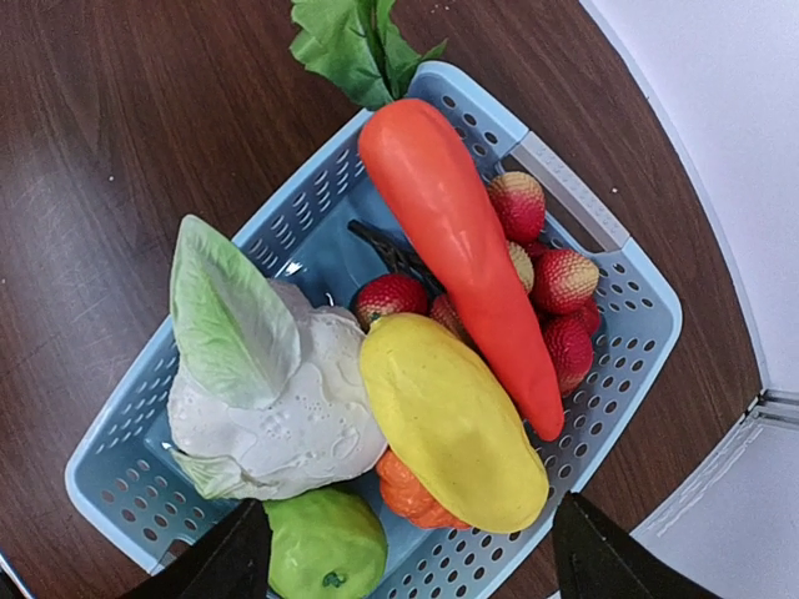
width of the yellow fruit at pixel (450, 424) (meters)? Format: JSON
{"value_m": 0.052}
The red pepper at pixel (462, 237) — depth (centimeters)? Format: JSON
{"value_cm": 17.4}
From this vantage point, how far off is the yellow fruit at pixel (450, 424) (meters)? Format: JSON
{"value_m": 0.157}
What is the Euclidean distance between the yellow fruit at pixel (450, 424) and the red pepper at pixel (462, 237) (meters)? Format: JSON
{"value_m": 0.076}
